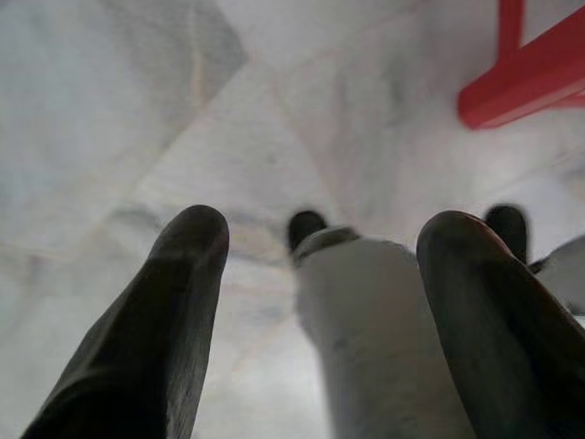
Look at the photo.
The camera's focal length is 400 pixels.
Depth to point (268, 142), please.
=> The distance between the lens and point (268, 142) is 60.7 centimetres.
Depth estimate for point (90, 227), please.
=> From the look of it, point (90, 227) is 62.1 centimetres from the camera.
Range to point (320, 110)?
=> Point (320, 110) appears at a camera distance of 60.3 centimetres.
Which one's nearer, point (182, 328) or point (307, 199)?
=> Of the two, point (182, 328) and point (307, 199), the one nearest the camera is point (182, 328).
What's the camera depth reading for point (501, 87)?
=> Point (501, 87) is at a depth of 49.7 centimetres.
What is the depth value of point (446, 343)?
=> Along the camera's viewing axis, point (446, 343) is 8.7 centimetres out.
